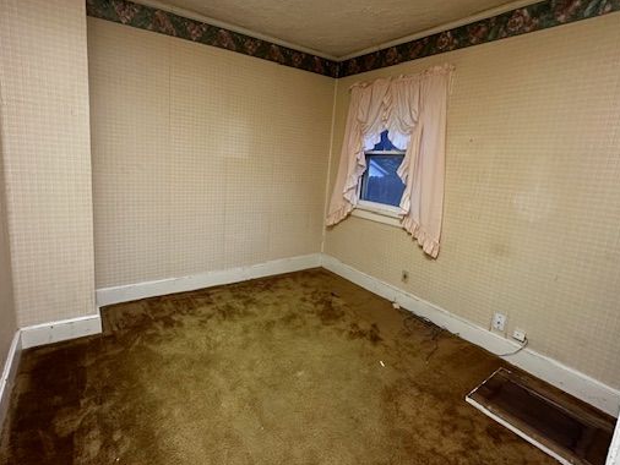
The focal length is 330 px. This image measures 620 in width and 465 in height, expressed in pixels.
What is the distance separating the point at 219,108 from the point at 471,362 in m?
2.70

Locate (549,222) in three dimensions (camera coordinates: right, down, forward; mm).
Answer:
(1432, -72, 2069)

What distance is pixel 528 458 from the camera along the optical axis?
159cm

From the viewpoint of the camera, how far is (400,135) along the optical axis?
2.87 metres

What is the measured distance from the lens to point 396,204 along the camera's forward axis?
3059 mm

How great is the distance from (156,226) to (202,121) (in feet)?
3.19

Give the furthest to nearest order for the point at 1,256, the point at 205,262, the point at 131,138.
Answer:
the point at 205,262 > the point at 131,138 > the point at 1,256

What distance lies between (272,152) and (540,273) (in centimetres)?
233

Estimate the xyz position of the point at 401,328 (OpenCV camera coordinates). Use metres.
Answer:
(0.68, 0.72, 2.61)

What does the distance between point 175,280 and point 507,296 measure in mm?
2555

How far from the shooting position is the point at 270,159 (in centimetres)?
319

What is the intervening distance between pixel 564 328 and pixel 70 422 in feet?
8.73

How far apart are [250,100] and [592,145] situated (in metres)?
2.46

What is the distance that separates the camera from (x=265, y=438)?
1546 millimetres

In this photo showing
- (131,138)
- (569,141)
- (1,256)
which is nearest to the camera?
(1,256)

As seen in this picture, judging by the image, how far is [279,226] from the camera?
345cm

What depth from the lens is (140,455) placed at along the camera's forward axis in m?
1.39

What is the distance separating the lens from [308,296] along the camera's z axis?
3045 millimetres

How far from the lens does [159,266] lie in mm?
2778

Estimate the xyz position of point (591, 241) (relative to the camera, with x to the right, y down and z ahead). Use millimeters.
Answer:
(1556, 42, 1934)

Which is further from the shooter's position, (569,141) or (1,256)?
(569,141)

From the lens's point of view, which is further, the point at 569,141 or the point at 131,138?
the point at 131,138

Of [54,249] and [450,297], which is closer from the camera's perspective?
[54,249]
